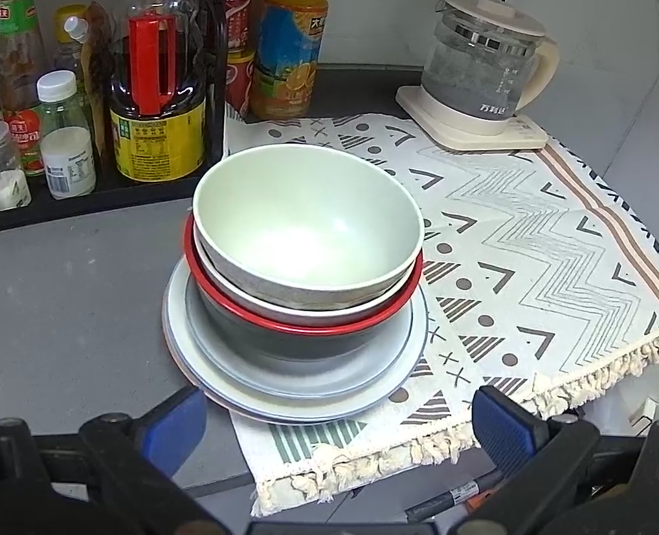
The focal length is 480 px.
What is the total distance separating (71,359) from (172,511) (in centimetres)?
33.3

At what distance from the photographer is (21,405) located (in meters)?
0.303

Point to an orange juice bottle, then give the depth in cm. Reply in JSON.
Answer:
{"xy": [294, 20], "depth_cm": 50.6}

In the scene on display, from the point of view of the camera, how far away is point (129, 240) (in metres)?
0.436

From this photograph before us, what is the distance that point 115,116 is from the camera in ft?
1.353

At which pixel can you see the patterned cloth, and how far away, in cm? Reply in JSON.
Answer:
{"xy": [527, 248], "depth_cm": 52.2}

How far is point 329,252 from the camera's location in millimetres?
370

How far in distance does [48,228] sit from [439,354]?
396 mm

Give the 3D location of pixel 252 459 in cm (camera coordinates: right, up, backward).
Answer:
(-5.4, -13.2, -31.2)

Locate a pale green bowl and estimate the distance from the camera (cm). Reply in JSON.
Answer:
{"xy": [307, 228], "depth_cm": 37.5}

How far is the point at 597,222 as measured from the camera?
0.591 m

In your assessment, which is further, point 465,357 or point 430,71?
point 430,71

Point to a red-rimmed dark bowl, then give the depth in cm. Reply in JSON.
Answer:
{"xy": [300, 328], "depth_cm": 27.2}

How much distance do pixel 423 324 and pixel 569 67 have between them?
0.790m

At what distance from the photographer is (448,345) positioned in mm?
410

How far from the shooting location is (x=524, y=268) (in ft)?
1.633

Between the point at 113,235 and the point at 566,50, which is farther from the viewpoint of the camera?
the point at 566,50

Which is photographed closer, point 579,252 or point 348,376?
point 348,376

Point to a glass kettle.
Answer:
[482, 72]

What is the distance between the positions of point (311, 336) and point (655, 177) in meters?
1.203

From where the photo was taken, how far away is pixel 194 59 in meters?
0.411

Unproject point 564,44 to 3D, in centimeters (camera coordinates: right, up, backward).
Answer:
(45.9, 44.2, -79.5)
